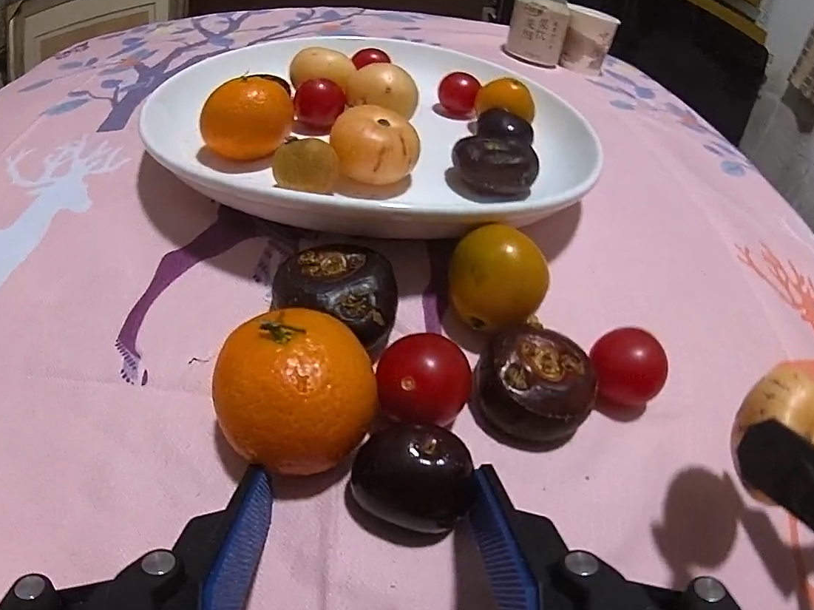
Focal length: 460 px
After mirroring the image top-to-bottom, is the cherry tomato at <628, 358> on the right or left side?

Right.

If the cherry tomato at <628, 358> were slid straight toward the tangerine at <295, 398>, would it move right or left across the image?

Left.

